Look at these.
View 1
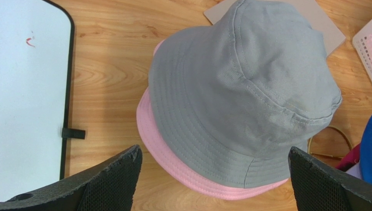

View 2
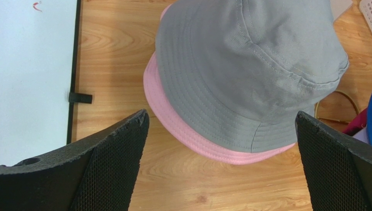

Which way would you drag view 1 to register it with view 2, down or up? up
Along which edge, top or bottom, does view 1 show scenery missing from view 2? top
